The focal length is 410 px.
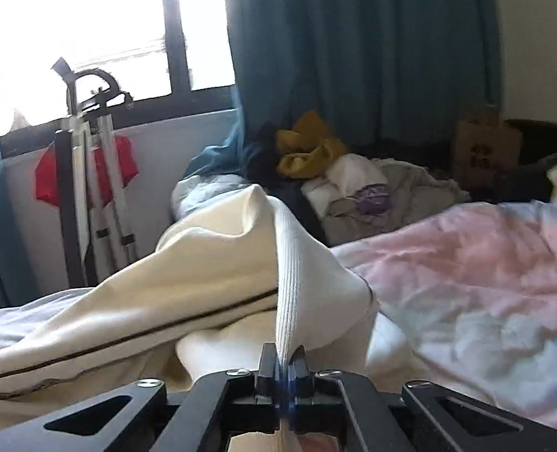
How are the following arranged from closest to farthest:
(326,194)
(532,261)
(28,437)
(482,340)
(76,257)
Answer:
(28,437), (482,340), (532,261), (76,257), (326,194)

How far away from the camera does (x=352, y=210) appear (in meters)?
1.18

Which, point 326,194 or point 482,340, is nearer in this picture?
point 482,340

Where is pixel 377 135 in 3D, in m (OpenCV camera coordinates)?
(0.424, -0.395, 1.715)

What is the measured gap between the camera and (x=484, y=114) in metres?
1.61

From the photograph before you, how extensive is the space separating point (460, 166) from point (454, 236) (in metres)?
1.22

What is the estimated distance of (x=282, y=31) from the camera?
1.44 m

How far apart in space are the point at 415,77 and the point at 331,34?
1.498ft

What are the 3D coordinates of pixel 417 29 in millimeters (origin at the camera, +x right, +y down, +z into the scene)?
(638, -927, 1684)

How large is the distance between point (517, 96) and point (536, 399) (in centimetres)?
200.2

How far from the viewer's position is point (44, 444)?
0.193 feet

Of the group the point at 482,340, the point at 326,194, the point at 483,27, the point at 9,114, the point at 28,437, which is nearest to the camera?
the point at 28,437

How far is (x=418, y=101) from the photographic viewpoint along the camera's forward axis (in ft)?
5.79

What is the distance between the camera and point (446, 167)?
1746mm

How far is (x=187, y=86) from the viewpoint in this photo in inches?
63.71

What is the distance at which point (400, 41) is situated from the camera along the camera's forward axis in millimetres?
1671

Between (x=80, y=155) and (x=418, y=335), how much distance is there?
73.1 centimetres

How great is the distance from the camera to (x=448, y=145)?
6.006ft

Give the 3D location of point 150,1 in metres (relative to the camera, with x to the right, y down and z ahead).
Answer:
(-0.544, -0.967, 1.510)

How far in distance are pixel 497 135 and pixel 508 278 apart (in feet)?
4.36

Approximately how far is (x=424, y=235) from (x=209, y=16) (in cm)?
144.6

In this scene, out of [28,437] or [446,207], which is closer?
[28,437]
